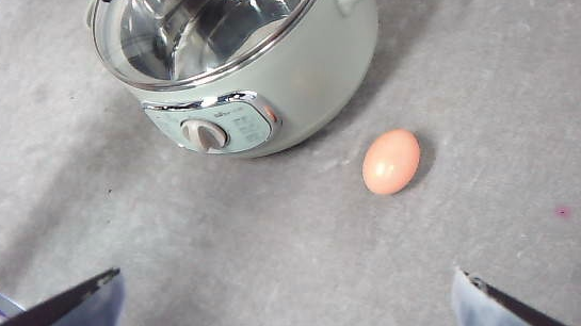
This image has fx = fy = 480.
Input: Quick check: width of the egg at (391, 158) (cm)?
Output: Maybe 4.4 cm.
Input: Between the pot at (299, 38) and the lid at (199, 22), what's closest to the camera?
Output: The pot, it seems.
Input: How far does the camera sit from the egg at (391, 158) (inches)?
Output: It's 15.4 in away.
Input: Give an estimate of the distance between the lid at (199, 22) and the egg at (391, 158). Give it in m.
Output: Close to 0.253 m.
